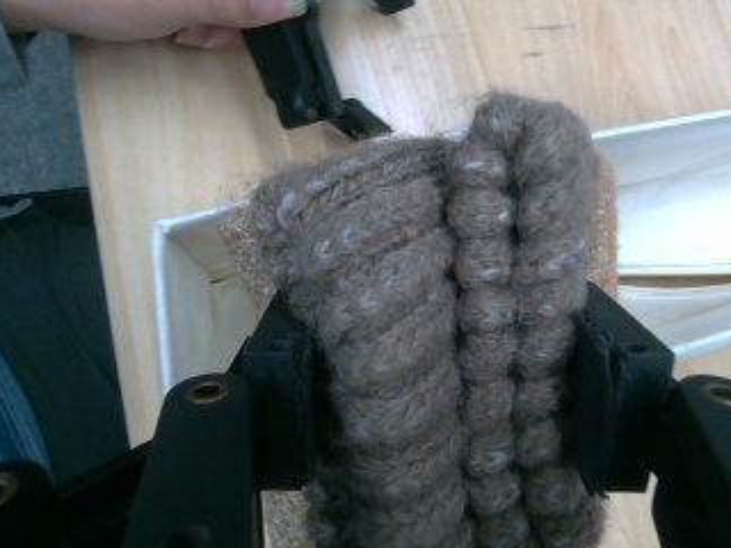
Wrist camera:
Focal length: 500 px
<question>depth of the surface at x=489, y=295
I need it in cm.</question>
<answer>8.3</answer>
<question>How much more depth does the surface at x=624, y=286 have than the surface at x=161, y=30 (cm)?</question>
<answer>4.2</answer>
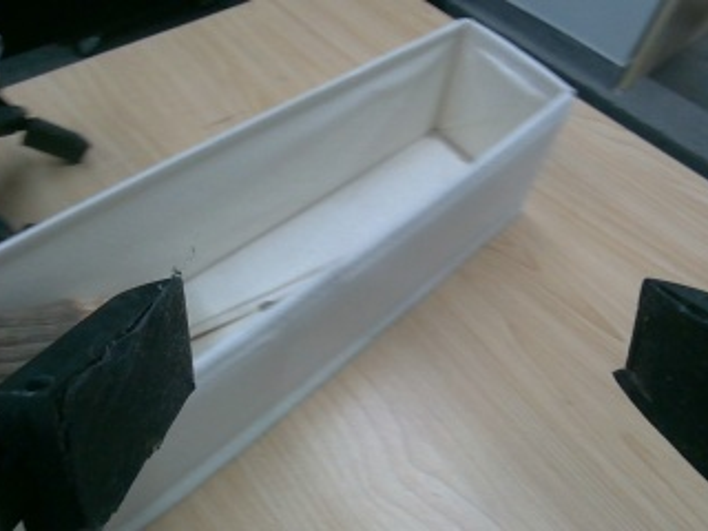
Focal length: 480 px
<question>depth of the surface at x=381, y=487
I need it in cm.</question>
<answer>25.8</answer>
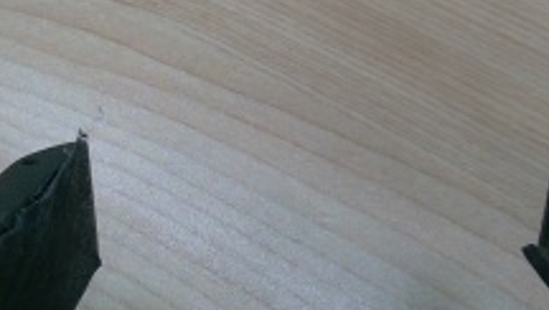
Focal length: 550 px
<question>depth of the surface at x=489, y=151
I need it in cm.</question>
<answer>14.6</answer>
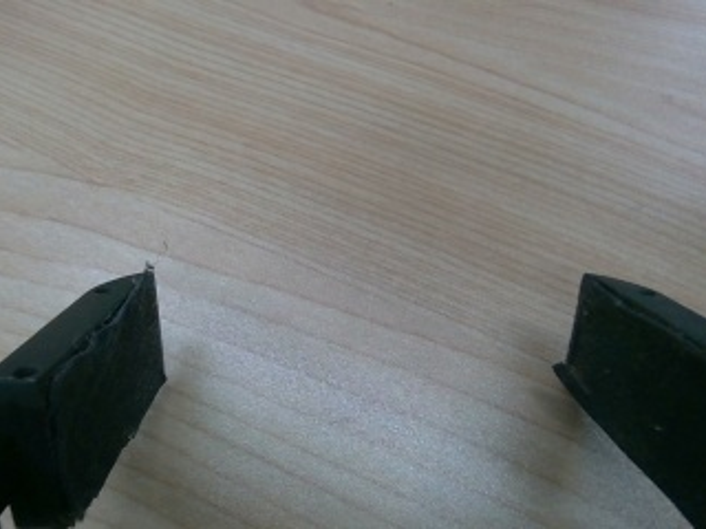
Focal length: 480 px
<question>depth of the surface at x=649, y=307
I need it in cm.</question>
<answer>7.4</answer>
